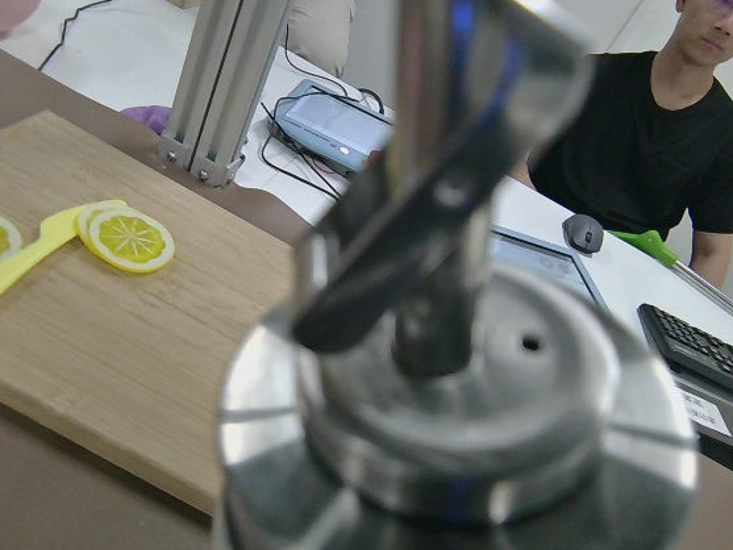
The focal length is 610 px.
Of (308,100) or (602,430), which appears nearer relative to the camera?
(602,430)

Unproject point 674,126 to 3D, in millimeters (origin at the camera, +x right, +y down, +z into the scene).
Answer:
(667, -321, 1333)

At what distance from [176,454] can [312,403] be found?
248 mm

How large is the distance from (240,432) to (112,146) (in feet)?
1.581

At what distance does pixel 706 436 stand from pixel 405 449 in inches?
27.50

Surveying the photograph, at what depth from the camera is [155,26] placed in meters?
1.031

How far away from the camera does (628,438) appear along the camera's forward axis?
4.07 inches

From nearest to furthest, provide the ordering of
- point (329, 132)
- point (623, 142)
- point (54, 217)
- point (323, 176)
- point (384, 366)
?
point (384, 366)
point (54, 217)
point (323, 176)
point (329, 132)
point (623, 142)

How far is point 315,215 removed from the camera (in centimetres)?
79.3

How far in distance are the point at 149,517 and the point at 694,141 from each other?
1373mm

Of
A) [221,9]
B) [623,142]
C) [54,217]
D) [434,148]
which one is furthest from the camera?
[623,142]

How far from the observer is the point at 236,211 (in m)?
0.529

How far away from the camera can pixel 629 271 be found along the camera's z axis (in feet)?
3.613

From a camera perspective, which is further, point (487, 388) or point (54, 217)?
point (54, 217)

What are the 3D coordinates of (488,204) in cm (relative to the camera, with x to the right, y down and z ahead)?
(1.8, -1.1, 9.1)

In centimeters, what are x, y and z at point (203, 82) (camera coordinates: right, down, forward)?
(-13.5, -16.0, 50.2)

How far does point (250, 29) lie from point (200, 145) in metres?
0.111

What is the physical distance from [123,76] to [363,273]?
880mm

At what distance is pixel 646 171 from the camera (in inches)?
54.07

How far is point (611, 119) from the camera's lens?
138.1cm

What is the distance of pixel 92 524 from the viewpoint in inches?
11.61

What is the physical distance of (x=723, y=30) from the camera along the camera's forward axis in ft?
3.577

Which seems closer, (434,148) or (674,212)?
(434,148)
